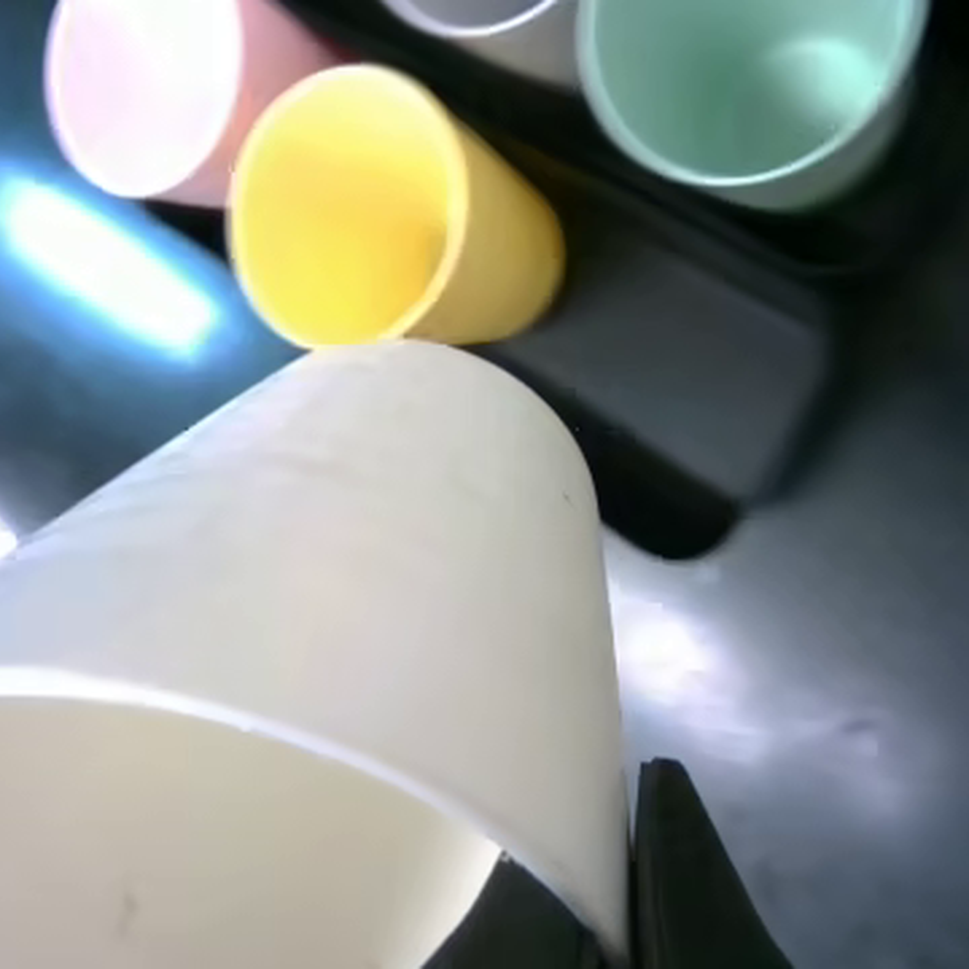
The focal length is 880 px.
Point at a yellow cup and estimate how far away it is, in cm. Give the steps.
Pixel: (391, 219)
Opposite edges: (229, 210), (544, 200)
Size in the image = √((544 − 229)² + (210 − 200)²) = 315 px
True size ≈ 9.1 cm
Depth = focal length × true size ÷ size in the image = 880 × 9.1 ÷ 315 = 25.4 cm
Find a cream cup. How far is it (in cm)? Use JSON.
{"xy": [270, 703], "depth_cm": 5.9}
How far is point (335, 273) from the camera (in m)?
0.255
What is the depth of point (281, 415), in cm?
10.0
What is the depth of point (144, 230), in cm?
36.4
